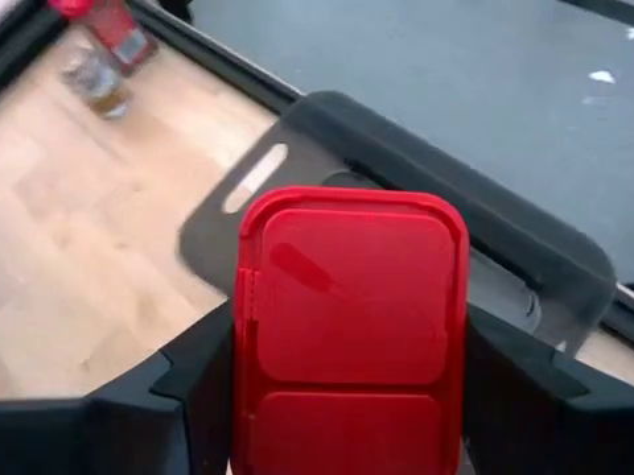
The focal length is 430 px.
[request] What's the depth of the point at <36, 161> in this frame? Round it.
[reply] The depth is 40 cm.
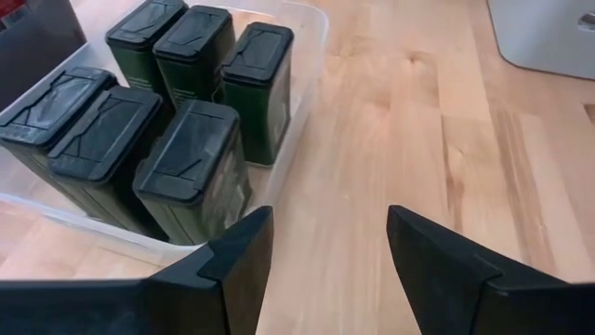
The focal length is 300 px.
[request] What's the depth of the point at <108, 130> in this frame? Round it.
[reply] The depth is 14 cm.
